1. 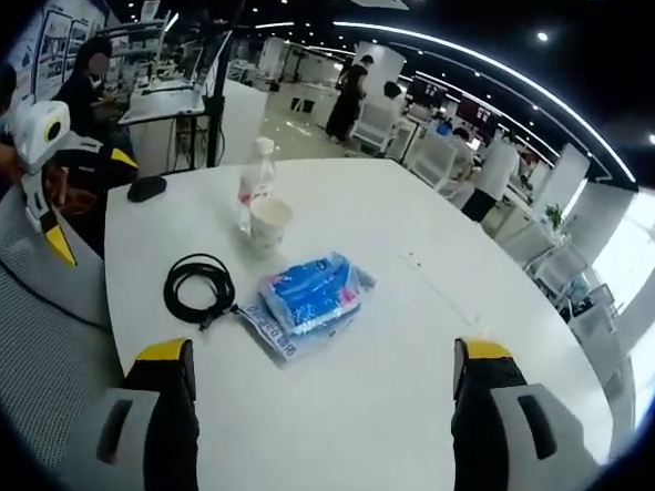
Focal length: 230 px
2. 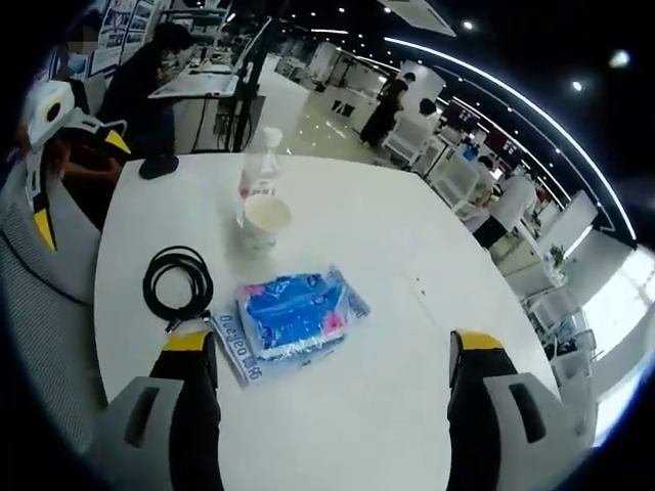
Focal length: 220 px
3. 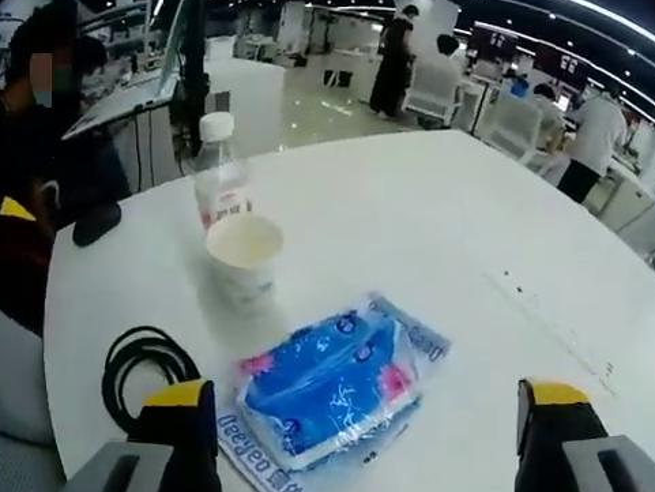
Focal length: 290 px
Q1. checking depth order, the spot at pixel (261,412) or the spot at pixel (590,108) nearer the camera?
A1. spot at pixel (261,412)

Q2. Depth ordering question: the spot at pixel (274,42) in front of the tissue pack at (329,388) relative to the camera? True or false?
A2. False.

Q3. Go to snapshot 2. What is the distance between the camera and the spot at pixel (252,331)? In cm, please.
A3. 22.6

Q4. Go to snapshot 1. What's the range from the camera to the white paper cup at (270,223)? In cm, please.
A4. 34.6

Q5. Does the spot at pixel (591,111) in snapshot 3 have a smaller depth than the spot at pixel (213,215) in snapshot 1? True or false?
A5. False.

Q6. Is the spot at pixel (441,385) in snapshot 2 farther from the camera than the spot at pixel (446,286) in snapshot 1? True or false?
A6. False.

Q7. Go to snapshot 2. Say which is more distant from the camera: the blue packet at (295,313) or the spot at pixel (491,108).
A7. spot at pixel (491,108)

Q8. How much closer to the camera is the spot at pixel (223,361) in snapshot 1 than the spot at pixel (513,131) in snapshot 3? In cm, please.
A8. 160.3

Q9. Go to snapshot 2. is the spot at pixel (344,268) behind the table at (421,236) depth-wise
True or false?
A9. False.

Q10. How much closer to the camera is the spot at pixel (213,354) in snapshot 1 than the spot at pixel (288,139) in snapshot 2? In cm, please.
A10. 174.8

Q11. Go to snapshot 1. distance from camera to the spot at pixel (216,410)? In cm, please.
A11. 19.8

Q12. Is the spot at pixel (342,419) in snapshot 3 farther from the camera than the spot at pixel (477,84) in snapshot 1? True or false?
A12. False.

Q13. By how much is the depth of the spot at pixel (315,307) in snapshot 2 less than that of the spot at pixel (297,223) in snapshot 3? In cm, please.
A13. 13.8

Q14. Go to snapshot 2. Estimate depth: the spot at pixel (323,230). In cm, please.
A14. 44.3

